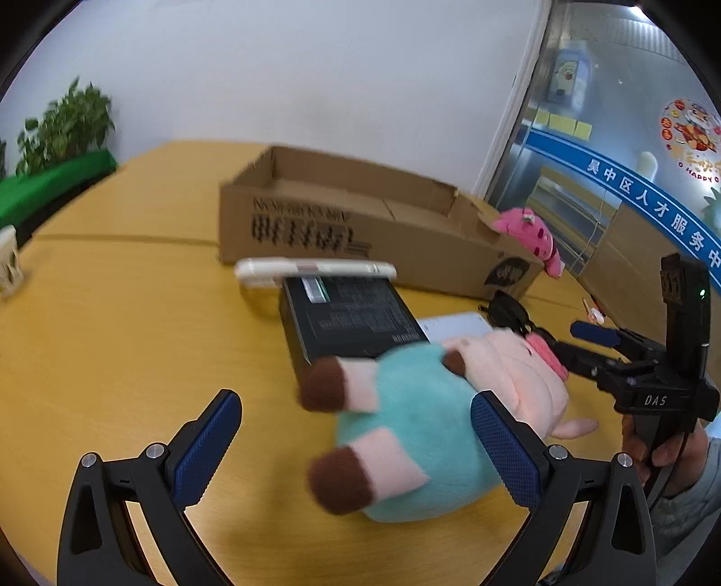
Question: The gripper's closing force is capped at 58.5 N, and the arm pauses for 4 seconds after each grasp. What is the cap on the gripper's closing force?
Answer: The closing force is capped at 58.5 N.

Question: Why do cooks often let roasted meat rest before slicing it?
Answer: Resting helps the meat hold on to its juices when it is cut.

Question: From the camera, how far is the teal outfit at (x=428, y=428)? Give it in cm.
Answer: 10.3

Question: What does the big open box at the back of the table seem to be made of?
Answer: It seems to be made of brown cardboard.

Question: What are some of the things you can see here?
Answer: Plush pig, cardboard box, black box, sunglasses, green plant, gripper jaws

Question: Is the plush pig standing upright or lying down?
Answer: Lying down

